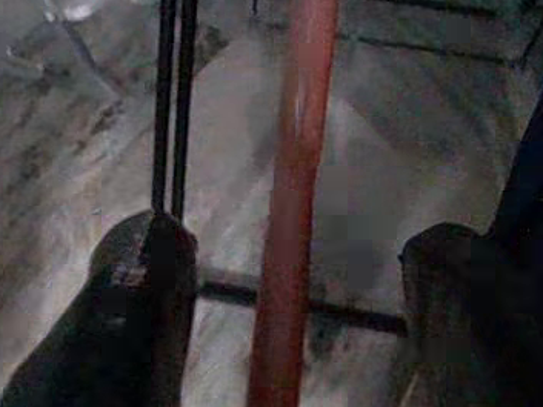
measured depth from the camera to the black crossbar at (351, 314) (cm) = 84.0
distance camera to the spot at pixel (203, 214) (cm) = 95.1
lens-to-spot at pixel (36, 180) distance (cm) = 96.6
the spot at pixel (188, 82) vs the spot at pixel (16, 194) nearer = spot at pixel (188, 82)
